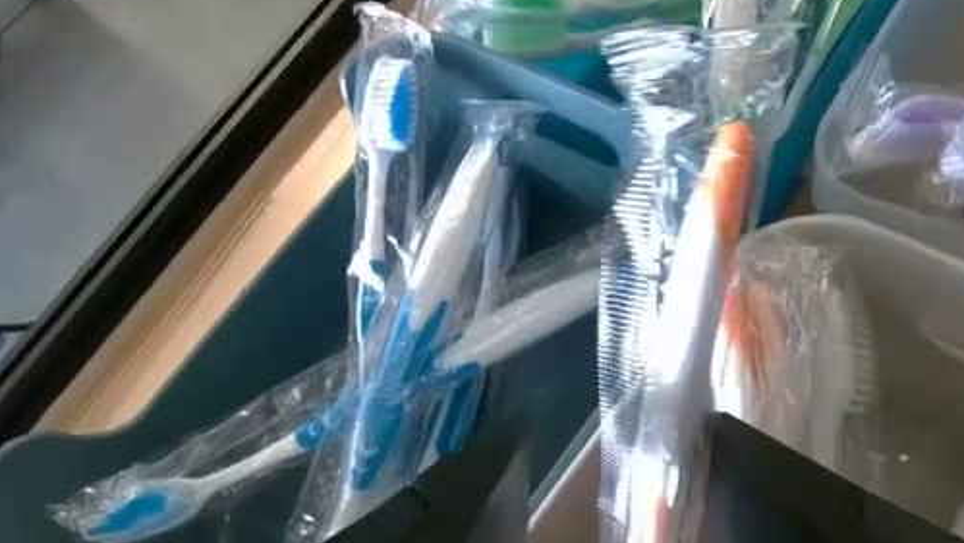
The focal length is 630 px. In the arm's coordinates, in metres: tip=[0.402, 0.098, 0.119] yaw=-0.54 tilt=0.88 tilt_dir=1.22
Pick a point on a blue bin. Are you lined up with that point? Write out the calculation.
Blue bin: at (277, 333)
Going straight down, the gripper lands at: (621, 460)
Error right in the picture ≈ -0.124 m
Error up in the picture ≈ 0.071 m
Picture right, in the arm's axes = (cos(yaw), sin(yaw)) = (cos(-0.54), sin(-0.54)) = (0.858, -0.514)
Picture up, in the arm's axes = (-sin(yaw), cos(yaw)) = (0.514, 0.858)
Move = error right · picture right + error up · picture up = -0.124 · (0.858, -0.514) + 0.071 · (0.514, 0.858) = (-0.070, 0.125) m
Goal = tip + move = (0.402, 0.098) + (-0.070, 0.125) = (0.332, 0.223) m
Distance to move = √((-0.070)² + 0.125²) = 0.143 m
Lined up (within 0.02 m)? 0.143 ≥ 0.02, so no
